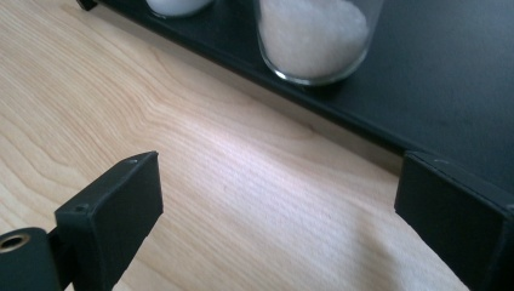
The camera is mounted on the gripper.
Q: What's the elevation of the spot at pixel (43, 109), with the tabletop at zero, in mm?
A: Approximately 0 mm
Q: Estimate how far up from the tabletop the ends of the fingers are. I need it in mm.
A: Approximately 25 mm
